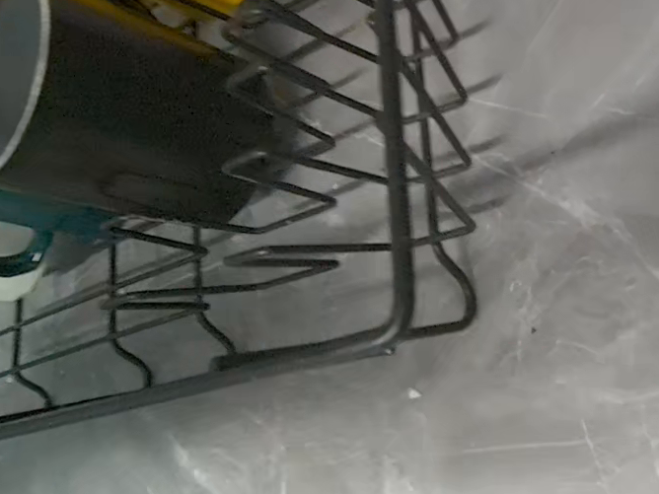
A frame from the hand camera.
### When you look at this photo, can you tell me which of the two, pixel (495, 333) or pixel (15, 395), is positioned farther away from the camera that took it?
pixel (15, 395)

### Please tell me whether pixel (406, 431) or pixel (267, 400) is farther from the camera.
pixel (267, 400)

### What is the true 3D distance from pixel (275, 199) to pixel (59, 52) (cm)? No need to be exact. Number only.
13

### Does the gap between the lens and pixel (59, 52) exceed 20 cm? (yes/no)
yes

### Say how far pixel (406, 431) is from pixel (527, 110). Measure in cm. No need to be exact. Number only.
14

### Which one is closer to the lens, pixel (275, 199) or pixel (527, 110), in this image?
pixel (527, 110)

